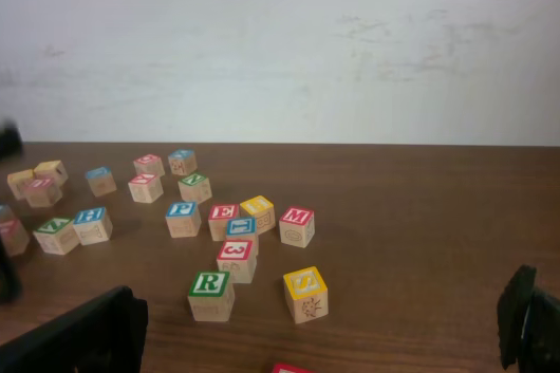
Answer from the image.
- Identify the smaller object in real life: the yellow block seen at 303,281 or the red-lettered block seen at 297,221.
- The yellow block.
- In the wrist camera's frame, what's the left/right, up/down and forward/back translation from the red-lettered block seen at 297,221 to the yellow block seen at 303,281? (in cm)
- Right 0.7 cm, down 4.3 cm and back 7.9 cm.
